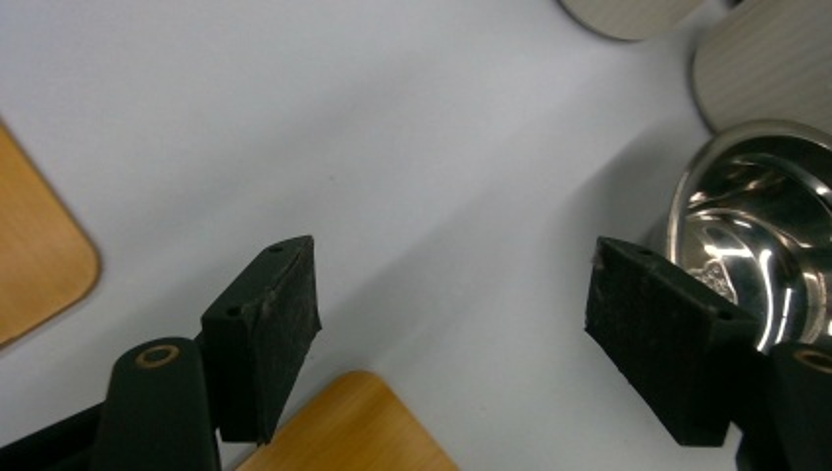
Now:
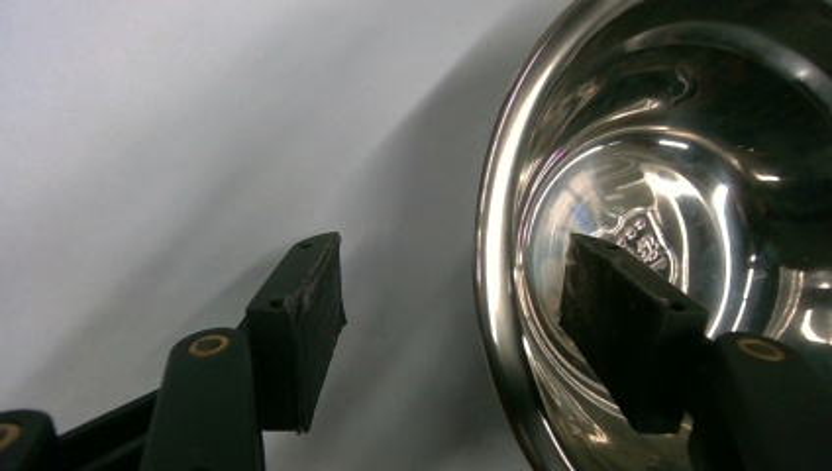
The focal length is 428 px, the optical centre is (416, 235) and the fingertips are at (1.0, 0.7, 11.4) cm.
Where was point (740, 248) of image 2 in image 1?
[779, 297]
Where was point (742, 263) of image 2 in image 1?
[780, 309]
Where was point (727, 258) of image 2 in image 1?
[769, 303]
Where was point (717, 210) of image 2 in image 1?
[764, 269]
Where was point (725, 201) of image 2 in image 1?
[767, 261]
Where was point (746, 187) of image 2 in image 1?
[788, 255]
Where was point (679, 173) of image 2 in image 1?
[742, 242]
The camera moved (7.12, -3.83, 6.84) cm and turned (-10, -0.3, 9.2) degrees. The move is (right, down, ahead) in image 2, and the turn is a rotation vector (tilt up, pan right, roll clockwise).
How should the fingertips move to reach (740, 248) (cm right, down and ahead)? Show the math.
In image 1: (779, 297)
Lens distortion: small
With the camera's turn undone = (779, 297) rotated by (10, 0.3, -9.2) degrees = (783, 163)
Disparity in y = 163 - 248 = -85 px
Pixels from centre = 163 - 235 = -72 px
Depth = (focal length * move down - pixels from centre * move ahead) / disparity = (428 * (-3.83) - (-72) * 6.84) / (-85) = (-1639.24 - (-492.48)) / (-85) = -1146.76 / (-85) = 13.5 cm
Right of the camera ≈ 10.4 cm
Down from the camera ≈ 0.4 cm
From the fingertips = (right, down, depth) - fingertips = (10.4, 0.4, 13.5) - (1.0, 0.7, 11.4) = (9.4, -0.3, 2.1) cm
Would the fingertips close on that exact spot? no
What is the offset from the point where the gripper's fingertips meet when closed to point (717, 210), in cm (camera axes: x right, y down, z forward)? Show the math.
In image 1: (764, 269)
Lens distortion: small
With the camera's turn undone = (764, 269) rotated by (10, 0.3, -9.2) degrees = (767, 137)
Disparity in y = 137 - 210 = -73 px
Pixels from centre = 137 - 235 = -98 px
Depth = (focal length * move down - pixels from centre * move ahead) / disparity = (428 * (-3.83) - (-98) * 6.84) / (-73) = (-1639.24 - (-670.32)) / (-73) = -968.92 / (-73) = 13.3 cm
Right of the camera = (x - centre x) * depth / focal length = (717 - 416) * 13.3 / 428 = 9.4 cm
Down from the camera = (y - centre y) * depth / focal length = (210 - 235) * 13.3 / 428 = -0.8 cm
From the fingertips = (right, down, depth) - fingertips = (9.4, -0.8, 13.3) - (1.0, 0.7, 11.4) = (8.4, -1.5, 1.9) cm
Would the fingertips close on that exact spot? no
